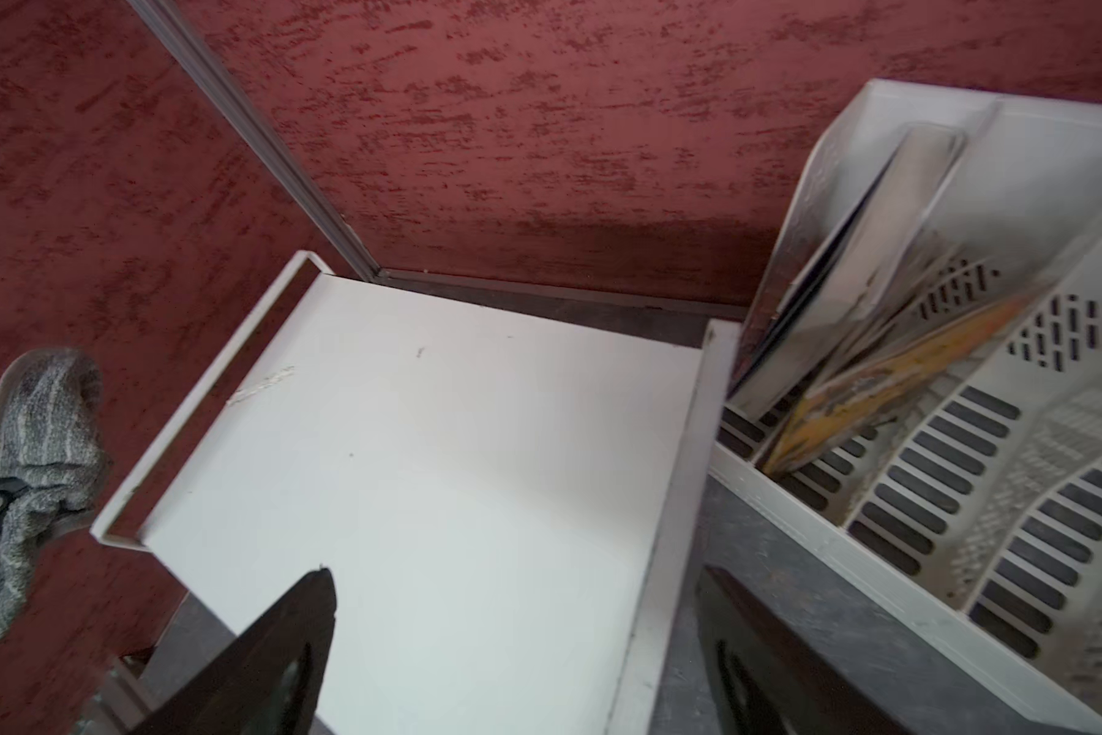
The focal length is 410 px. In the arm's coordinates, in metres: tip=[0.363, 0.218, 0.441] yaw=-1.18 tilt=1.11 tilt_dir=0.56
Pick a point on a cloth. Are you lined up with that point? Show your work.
Cloth: pixel (40, 445)
Going straight down, the gripper lands at: (579, 626)
Offset right in the picture ≈ -0.323 m
Offset up in the picture ≈ 0.093 m
Picture right, in the arm's axes = (cos(yaw), sin(yaw)) = (cos(-1.18), sin(-1.18)) = (0.381, -0.925)
Picture up, in the arm's axes = (-sin(yaw), cos(yaw)) = (0.925, 0.381)
Move = offset right * picture right + offset up * picture up = -0.323 * (0.381, -0.925) + 0.093 * (0.925, 0.381) = (-0.037, 0.334) m
Goal = tip + move = (0.363, 0.218) + (-0.037, 0.334) = (0.326, 0.552) m
Length of the move = sqrt((-0.037)^2 + 0.334^2) = 0.336 m
Lined up (within 0.02 m)? 0.336 >= 0.02, so no
